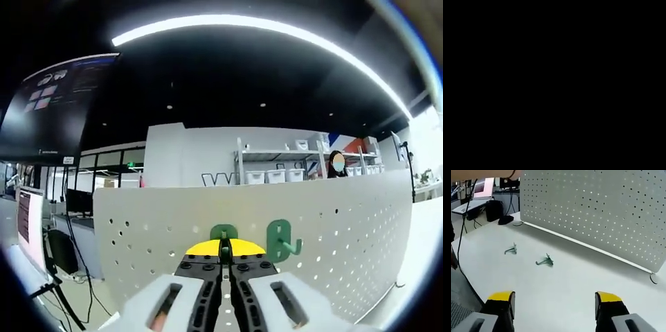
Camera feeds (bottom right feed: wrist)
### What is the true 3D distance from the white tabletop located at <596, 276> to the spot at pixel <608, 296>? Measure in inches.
8.0 in

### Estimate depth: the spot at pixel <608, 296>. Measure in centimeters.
9.1 cm

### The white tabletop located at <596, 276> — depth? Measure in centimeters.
28.4 cm

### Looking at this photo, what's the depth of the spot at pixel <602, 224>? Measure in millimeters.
330 mm

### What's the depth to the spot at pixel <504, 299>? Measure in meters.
0.083 m

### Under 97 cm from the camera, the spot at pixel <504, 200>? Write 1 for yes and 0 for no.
0

